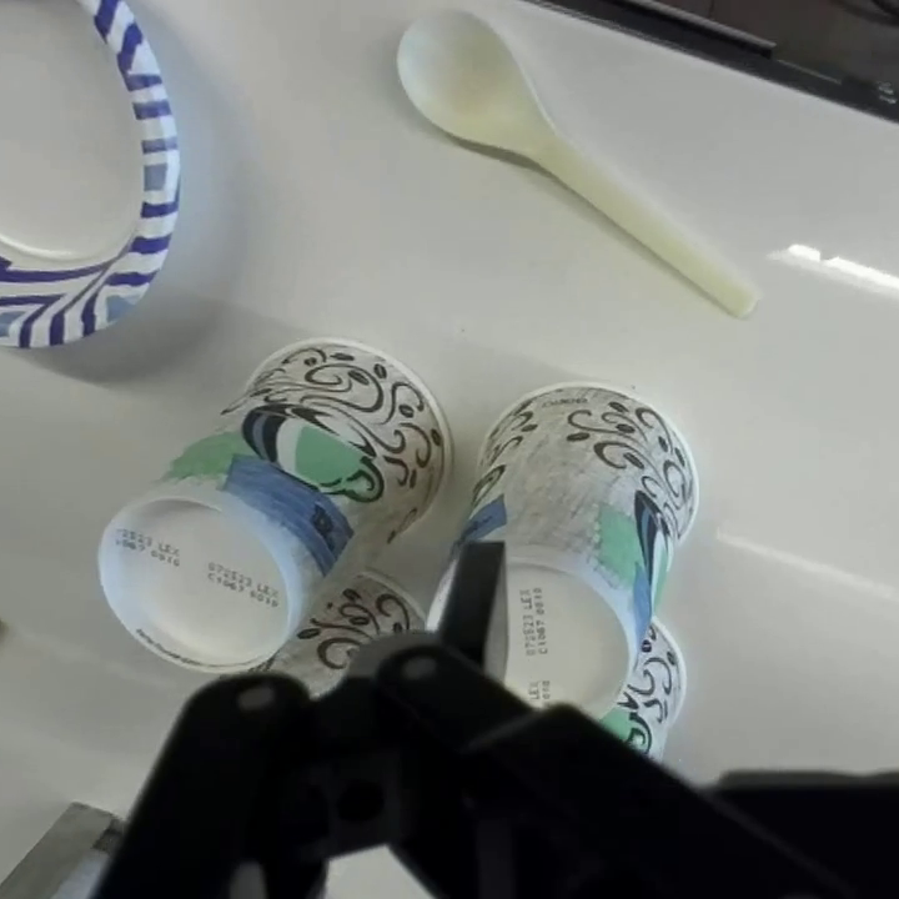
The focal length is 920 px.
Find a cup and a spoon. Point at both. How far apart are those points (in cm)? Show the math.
Cup: pixel (282, 501), depth ≈ 26.6 cm
Spoon: pixel (465, 83), depth ≈ 30.6 cm
Difference across the image ≈ 14.6 cm
Depth difference = 30.6 − 26.6 = 4.0 cm
Distance = √(difference across the image² + depth difference²) = √(14.6² + 4.0²) = 15.1 cm
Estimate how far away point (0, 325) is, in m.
0.332
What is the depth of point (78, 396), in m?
0.380
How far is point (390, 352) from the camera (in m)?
0.353
